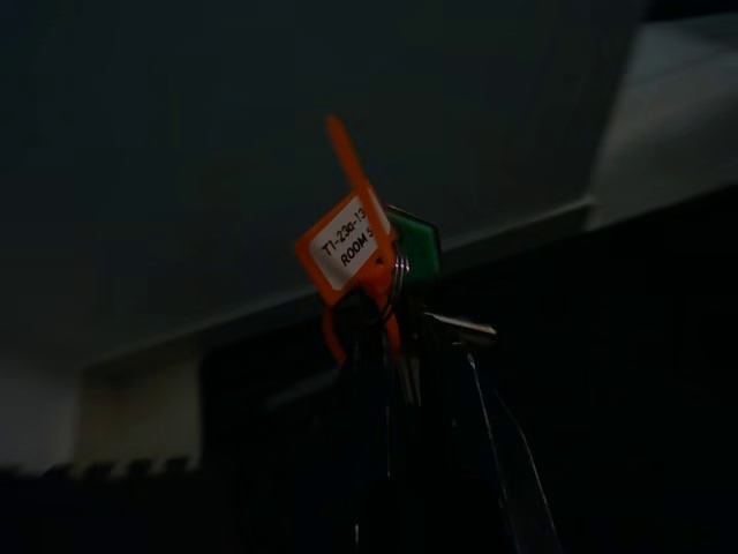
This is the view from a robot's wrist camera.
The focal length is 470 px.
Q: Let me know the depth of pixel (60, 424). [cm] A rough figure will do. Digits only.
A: 84
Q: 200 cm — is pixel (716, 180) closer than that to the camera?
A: Yes.
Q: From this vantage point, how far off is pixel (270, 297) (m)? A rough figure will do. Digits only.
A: 0.86
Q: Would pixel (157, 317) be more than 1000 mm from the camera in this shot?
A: No.
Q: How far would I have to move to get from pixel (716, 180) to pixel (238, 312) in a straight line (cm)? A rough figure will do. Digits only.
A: 92
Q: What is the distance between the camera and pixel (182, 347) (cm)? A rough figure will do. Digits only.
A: 93
